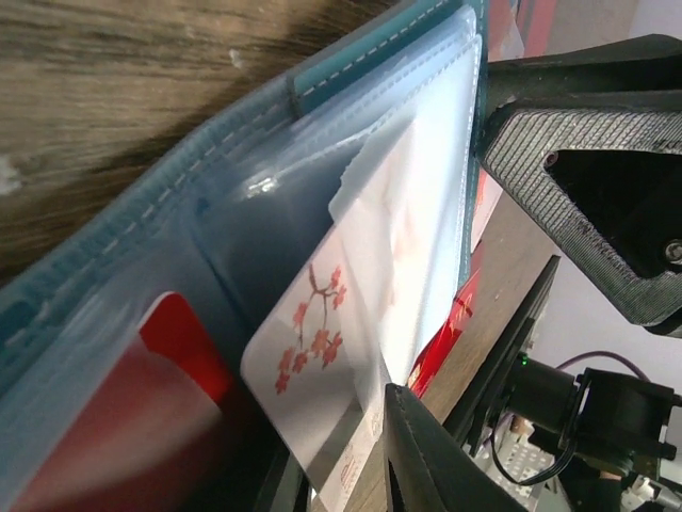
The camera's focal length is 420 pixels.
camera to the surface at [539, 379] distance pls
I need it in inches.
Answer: 16.6 inches
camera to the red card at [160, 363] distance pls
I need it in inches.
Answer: 2.2 inches
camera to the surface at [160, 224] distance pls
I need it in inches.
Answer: 2.0 inches
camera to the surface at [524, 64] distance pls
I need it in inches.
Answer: 4.3 inches
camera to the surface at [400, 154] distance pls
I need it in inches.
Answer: 3.2 inches
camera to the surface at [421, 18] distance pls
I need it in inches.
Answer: 3.0 inches
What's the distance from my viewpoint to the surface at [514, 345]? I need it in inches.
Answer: 17.8 inches
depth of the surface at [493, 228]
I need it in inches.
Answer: 8.7 inches
